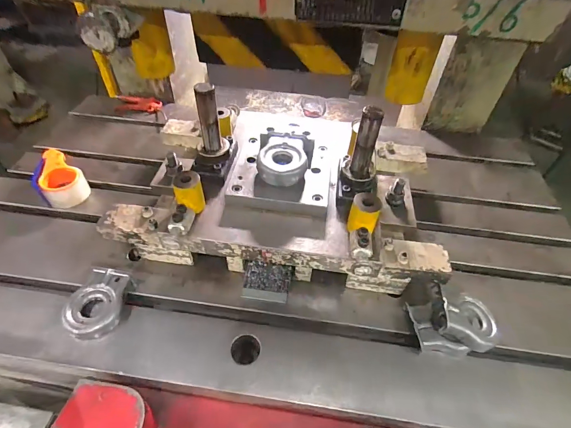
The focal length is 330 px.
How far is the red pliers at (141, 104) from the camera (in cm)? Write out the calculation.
Edges: (118, 99), (162, 102)
Real size across the view ≈ 14.4 cm
Apparent size = √((162 − 118)² + (102 − 99)²) = 44 px
Distance = focal length × real size ÷ apparent size = 330 × 14.4 ÷ 44 = 108.0 cm
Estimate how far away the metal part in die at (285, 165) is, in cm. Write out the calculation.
Edges: (256, 162), (308, 162)
Real size across the view ≈ 10.8 cm
Apparent size = 308 − 256 = 52 px
Distance = focal length × real size ÷ apparent size = 330 × 10.8 ÷ 52 = 68.5 cm
